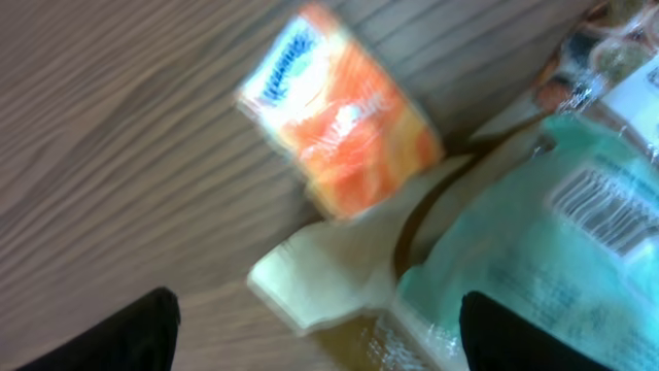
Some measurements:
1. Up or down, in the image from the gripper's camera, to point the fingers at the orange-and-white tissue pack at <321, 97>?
Up
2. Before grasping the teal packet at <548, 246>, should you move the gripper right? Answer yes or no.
Yes
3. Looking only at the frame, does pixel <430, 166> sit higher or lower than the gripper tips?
Higher
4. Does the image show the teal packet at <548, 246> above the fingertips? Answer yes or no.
Yes
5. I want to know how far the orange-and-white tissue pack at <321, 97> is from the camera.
12.4 centimeters
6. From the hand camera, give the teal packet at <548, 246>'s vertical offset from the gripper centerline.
Up by 1.6 centimeters
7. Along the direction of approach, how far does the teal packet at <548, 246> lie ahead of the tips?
0.7 centimeters
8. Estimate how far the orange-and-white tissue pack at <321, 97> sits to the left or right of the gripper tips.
Left by 0.2 centimeters
